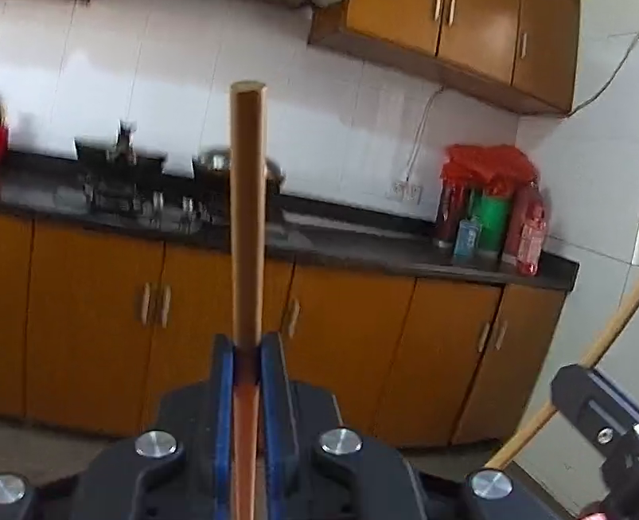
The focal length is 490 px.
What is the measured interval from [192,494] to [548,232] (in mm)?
2125

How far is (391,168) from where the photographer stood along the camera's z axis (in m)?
2.010

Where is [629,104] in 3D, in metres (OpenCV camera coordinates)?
(1.220, -0.557, 1.538)

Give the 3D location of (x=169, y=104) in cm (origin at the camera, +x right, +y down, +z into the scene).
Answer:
(-54.1, -57.1, 167.2)

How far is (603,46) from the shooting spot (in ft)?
5.404

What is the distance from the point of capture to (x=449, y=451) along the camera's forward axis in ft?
6.036

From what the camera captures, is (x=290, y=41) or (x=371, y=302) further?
(x=290, y=41)

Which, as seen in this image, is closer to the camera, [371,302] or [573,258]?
[371,302]

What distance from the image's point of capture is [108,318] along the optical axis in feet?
4.114

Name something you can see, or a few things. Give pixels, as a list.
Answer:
- slender tan wooden chopstick (247, 220)

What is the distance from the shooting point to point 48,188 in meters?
1.315

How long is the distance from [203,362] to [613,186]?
1.592 m

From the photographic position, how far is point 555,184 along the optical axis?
1921mm

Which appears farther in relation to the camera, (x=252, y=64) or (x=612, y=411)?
(x=252, y=64)

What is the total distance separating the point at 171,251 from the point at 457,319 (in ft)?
3.146

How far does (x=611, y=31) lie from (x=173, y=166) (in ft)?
6.134

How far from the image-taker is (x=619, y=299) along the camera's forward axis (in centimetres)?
153.6

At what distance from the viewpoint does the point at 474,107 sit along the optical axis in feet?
6.823
